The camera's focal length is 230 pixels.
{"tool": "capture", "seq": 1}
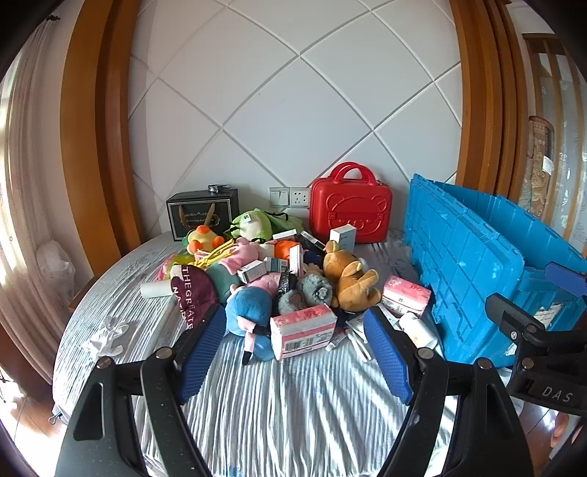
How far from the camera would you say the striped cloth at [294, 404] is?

Approximately 329 millimetres

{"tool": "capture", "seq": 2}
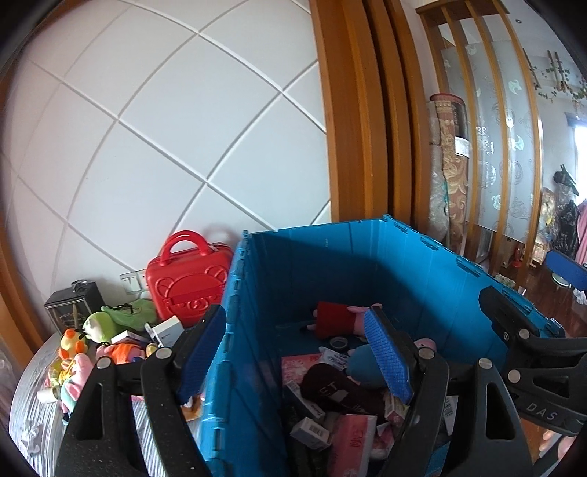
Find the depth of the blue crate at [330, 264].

Approximately 612 millimetres

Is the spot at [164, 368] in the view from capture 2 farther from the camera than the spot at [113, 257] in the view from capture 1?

No

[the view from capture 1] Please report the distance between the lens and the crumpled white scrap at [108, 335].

Approximately 406 millimetres

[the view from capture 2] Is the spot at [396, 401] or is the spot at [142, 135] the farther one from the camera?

The spot at [142, 135]

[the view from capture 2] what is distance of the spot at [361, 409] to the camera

Approximately 267 millimetres

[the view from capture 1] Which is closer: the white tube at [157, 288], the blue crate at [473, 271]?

The blue crate

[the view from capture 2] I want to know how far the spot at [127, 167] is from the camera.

Approximately 563 millimetres

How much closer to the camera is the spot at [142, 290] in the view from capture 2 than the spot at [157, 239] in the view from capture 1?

171 millimetres

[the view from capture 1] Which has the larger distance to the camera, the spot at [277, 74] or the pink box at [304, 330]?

The spot at [277, 74]

